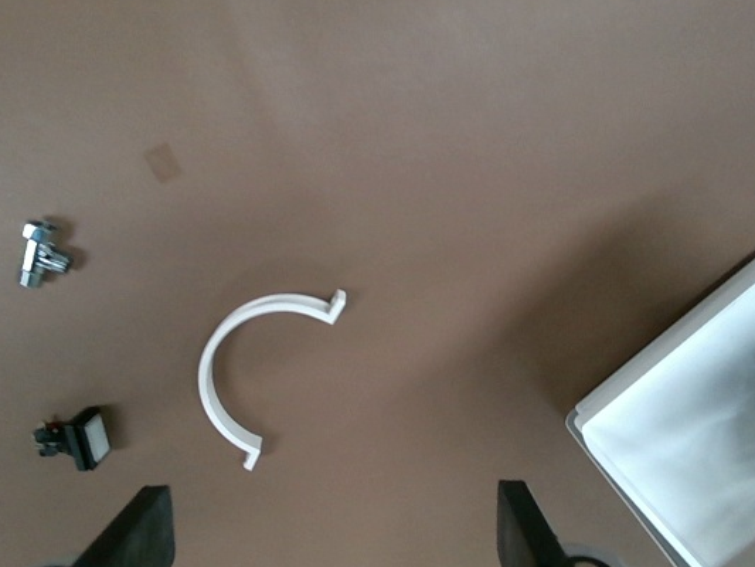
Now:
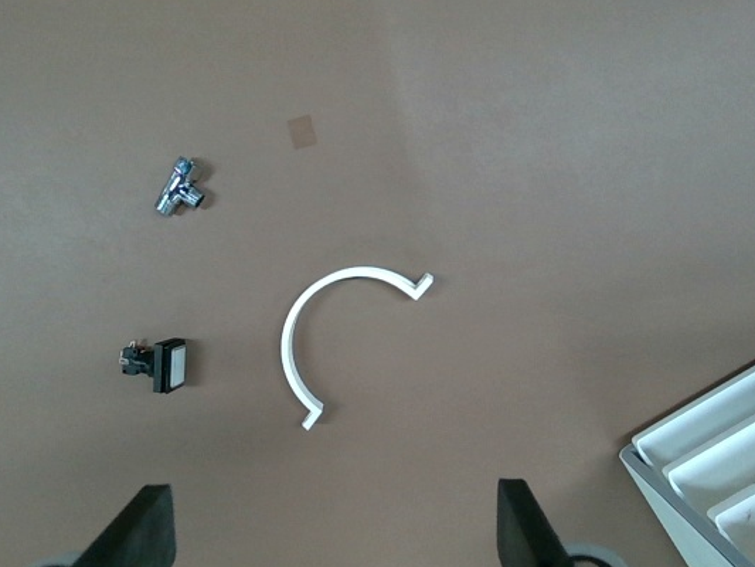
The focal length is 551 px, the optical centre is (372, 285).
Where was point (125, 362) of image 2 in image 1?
[39, 446]
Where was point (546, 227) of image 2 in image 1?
[456, 215]
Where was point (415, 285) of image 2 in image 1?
[329, 305]
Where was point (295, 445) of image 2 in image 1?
[241, 487]
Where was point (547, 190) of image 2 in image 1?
[451, 176]
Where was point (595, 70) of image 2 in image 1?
[482, 28]
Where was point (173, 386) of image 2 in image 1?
[97, 460]
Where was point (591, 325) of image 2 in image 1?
[519, 306]
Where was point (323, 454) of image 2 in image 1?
[273, 484]
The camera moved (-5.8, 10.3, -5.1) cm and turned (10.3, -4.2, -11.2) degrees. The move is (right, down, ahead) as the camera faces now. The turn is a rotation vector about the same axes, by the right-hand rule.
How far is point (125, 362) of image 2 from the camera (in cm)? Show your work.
In image 1: (39, 446)
Lens distortion: small
Without the rotation = (39, 446) rotated by (-10.3, 4.2, 11.2) degrees = (40, 483)
Shift in y = 483 - 362 = 121 px
Pixels from centre = 483 - 285 = 198 px
Depth = (focal length * move down - pixels from centre * move ahead) / shift = (551 * 10.3 - 198 * (-5.1)) / 121 = (5675.3 - (-1009.8)) / 121 = 6685.1 / 121 = 55.2 cm
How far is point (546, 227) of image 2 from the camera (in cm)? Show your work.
In image 1: (456, 215)
Lens distortion: small
Without the rotation = (456, 215) rotated by (-10.3, 4.2, 11.2) degrees = (500, 335)
Shift in y = 335 - 227 = 108 px
Pixels from centre = 335 - 285 = 50 px
Depth = (focal length * move down - pixels from centre * move ahead) / shift = (551 * 10.3 - 50 * (-5.1)) / 108 = (5675.3 - (-255)) / 108 = 5930.3 / 108 = 54.9 cm
